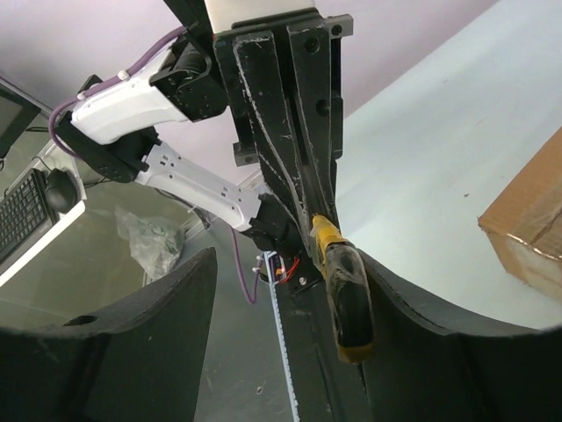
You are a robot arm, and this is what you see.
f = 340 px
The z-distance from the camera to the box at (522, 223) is 32.4 centimetres.
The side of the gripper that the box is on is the right.
